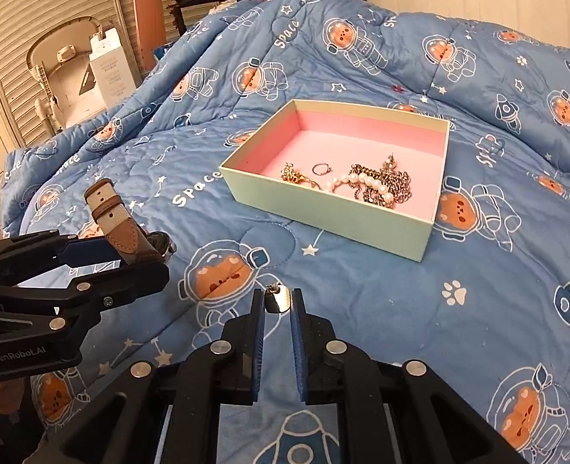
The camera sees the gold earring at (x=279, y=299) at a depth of 12 centimeters.
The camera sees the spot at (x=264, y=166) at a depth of 31 centimeters.
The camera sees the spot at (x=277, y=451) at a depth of 11 centimeters.
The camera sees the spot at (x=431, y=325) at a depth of 15 centimeters.
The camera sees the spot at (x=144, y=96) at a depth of 45 centimeters.
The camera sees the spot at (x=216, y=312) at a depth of 18 centimeters.
